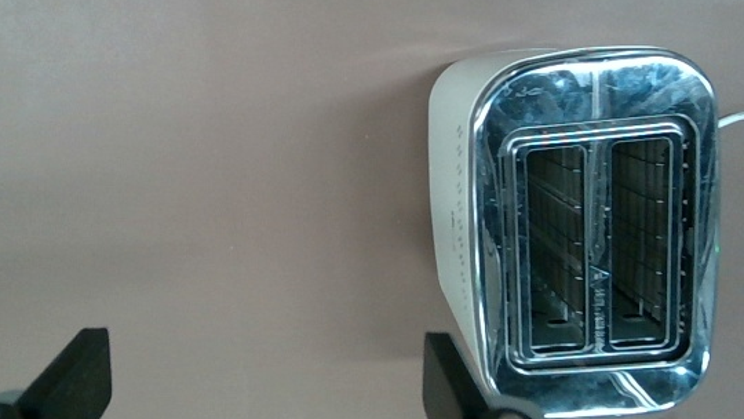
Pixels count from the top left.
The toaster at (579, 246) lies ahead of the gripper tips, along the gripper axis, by 18 cm.
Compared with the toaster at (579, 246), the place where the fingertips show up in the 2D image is lower.
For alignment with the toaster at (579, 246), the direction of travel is right.
